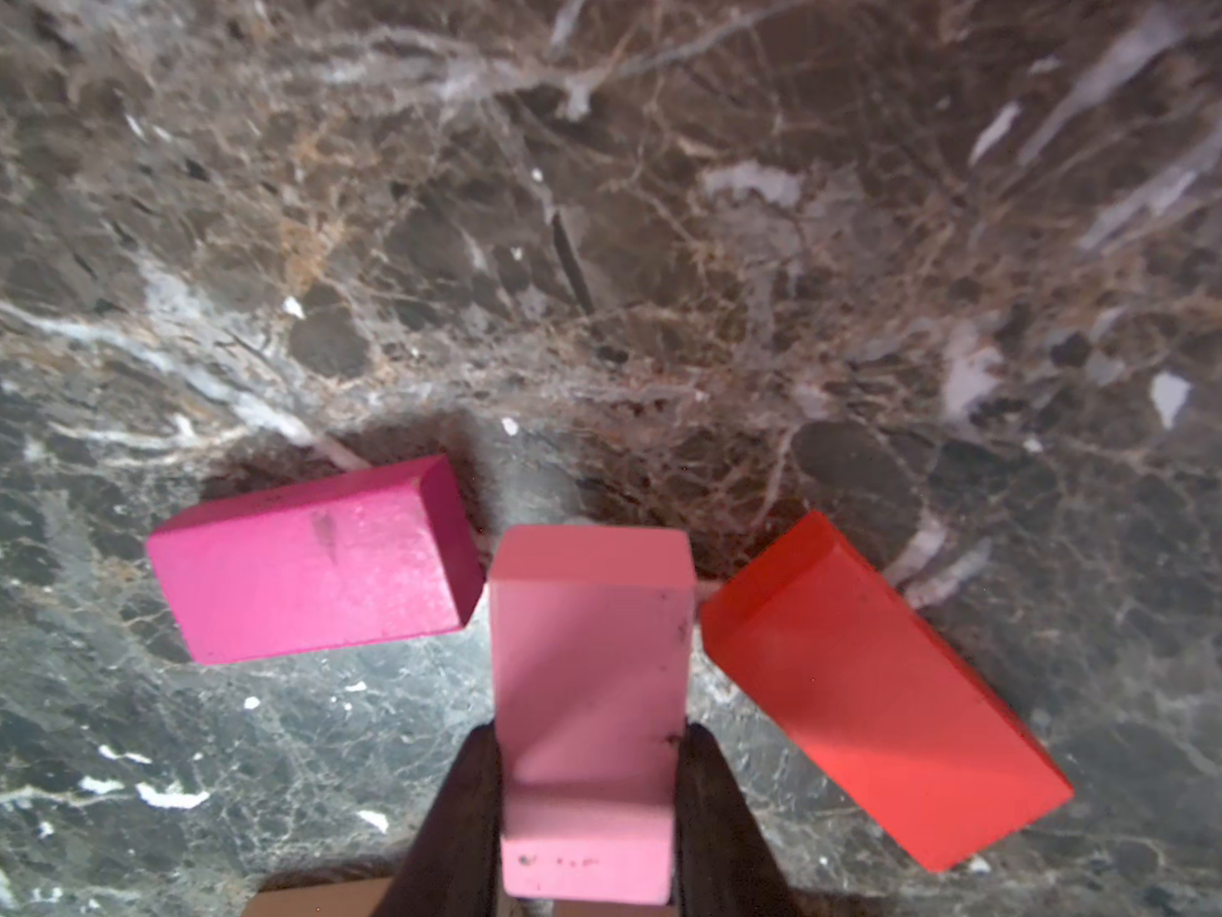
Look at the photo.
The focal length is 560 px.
> How far is the red block at (x=878, y=689) to the loose magenta block at (x=318, y=561)?
[A] 2.7 inches [B] 4.0 inches
B
> how wide would u say the red block at (x=878, y=689) is
[A] 1.2 inches [B] 0.8 inches
A
> How far from the camera would you say the red block at (x=878, y=689) is?
[A] 0.9 inches [B] 3.8 inches [C] 1.9 inches [D] 0.5 inches
B
> Which is further into the scene, the pink block at (x=589, y=653) or the loose magenta block at (x=318, y=561)?
[A] the loose magenta block [B] the pink block
A
